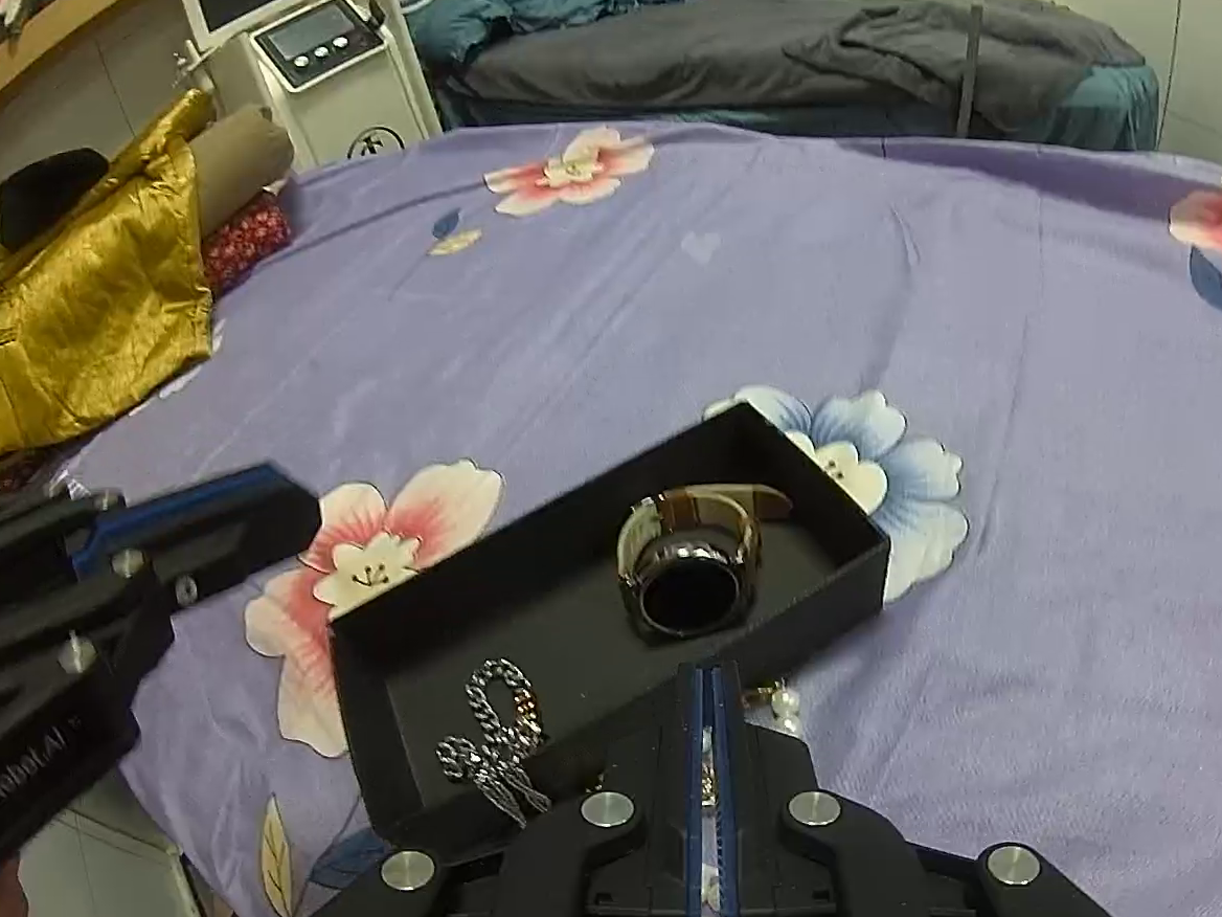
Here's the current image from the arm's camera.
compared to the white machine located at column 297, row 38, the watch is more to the right in this shot.
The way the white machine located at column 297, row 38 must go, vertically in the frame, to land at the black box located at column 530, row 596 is down.
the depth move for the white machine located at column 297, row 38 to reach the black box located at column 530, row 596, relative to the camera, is closer
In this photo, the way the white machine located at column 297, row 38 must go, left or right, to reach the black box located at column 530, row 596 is right.
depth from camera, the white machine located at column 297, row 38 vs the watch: farther
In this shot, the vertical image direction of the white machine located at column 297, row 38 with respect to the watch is up.
